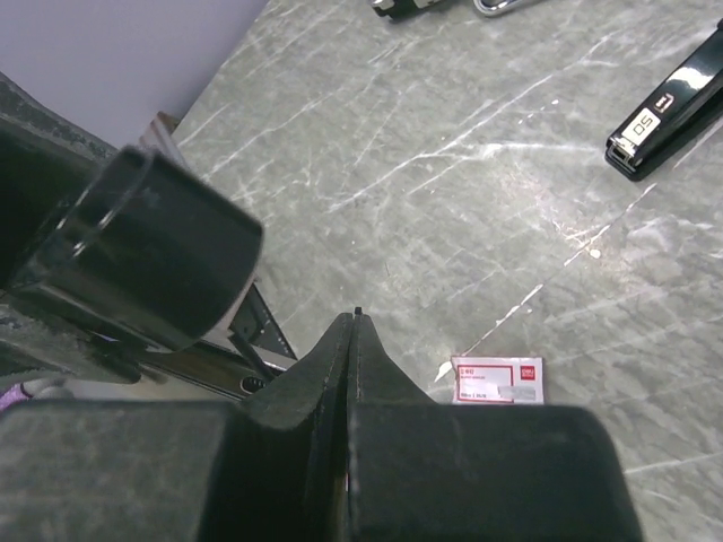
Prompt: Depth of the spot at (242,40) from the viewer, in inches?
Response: About 23 inches

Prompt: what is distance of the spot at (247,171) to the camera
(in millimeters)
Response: About 527 millimeters

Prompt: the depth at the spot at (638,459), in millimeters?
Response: About 279 millimeters

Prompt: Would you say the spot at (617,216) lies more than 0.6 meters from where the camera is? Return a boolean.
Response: False

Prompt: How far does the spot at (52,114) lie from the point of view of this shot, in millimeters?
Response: About 91 millimeters

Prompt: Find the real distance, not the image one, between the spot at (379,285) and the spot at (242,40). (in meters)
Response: About 0.41 meters

